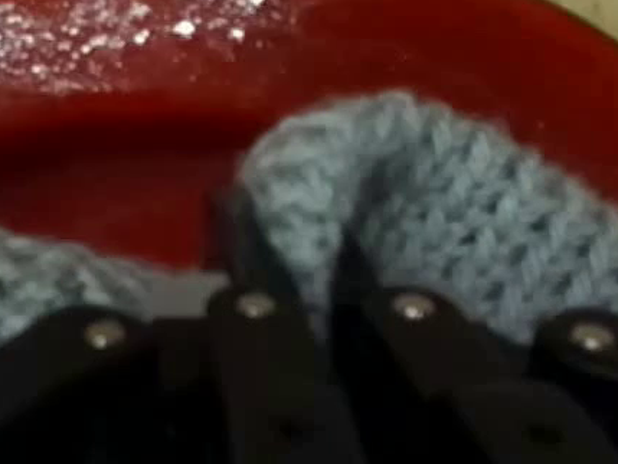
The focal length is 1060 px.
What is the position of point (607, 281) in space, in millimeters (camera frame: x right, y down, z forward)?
(40, 6, 160)

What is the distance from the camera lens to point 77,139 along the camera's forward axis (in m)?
0.18

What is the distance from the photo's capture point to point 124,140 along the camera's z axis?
0.19 metres

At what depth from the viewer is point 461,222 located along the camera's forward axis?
157 mm

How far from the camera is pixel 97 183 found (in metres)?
0.19

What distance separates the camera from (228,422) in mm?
100

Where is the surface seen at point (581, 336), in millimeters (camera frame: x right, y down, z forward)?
(30, 11, 130)

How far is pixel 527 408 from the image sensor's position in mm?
108

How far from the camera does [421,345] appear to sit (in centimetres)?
12.6

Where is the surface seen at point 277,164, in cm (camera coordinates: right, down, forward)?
(-0.5, -0.9, 15.0)

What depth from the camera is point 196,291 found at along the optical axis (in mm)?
155

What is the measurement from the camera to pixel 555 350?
129 millimetres
